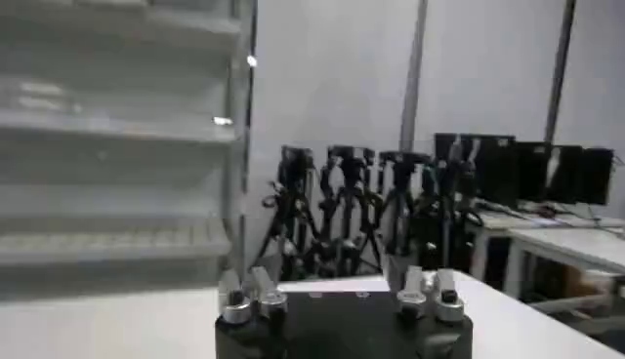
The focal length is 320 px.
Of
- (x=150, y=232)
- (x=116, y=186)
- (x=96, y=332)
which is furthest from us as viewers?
(x=116, y=186)

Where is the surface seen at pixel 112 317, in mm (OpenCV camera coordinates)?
(-302, 202, 481)

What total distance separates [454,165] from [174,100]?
50.14 inches

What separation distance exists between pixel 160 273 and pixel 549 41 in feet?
9.298

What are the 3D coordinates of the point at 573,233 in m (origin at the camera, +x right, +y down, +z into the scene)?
(1.180, 0.227, 1.448)

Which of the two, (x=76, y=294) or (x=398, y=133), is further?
(x=398, y=133)

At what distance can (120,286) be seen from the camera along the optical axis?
1.248m

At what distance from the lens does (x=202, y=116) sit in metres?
1.344

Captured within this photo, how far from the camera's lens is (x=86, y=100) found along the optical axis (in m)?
1.188

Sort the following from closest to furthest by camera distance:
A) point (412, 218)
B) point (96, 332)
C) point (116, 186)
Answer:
point (96, 332) → point (116, 186) → point (412, 218)

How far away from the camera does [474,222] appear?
1.407m

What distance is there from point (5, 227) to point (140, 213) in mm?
389

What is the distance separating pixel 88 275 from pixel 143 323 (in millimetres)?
962

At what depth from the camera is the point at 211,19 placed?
1.000 metres

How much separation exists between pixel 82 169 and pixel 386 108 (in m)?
1.494

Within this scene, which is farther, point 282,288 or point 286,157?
point 286,157

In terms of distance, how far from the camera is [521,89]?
2.233 meters

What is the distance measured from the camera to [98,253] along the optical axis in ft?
2.977

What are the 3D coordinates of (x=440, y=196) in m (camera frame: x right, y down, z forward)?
(0.624, 0.063, 1.577)

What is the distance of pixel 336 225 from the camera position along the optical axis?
4.538 ft

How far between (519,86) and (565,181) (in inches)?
30.74

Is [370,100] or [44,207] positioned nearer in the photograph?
[44,207]

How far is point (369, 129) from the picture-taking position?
184.0 centimetres
